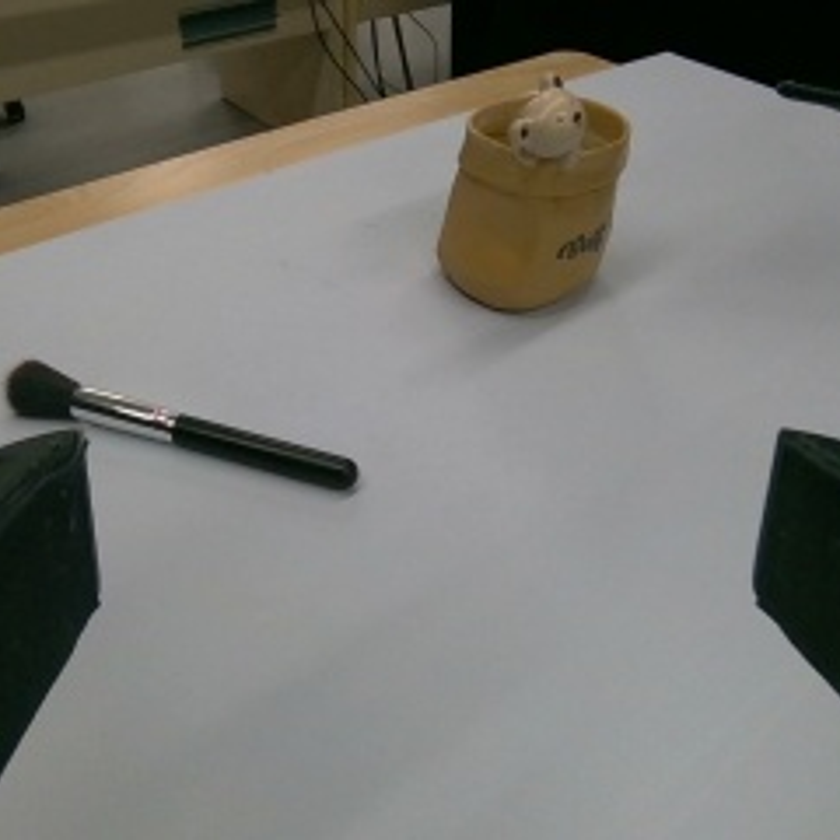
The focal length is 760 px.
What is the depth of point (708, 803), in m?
0.203
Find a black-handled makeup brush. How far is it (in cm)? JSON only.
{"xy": [183, 425], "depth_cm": 29.6}
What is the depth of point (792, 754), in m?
0.212
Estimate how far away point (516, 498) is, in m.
0.282
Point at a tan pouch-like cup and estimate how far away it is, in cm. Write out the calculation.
Pixel: (533, 211)
Endpoints: (507, 308), (562, 77)
Size in the image = √((562 − 507)² + (308 − 77)²) = 237 px
True size ≈ 10.1 cm
Distance = focal length × true size / size in the image = 760 × 10.1 / 237 = 32.4 cm
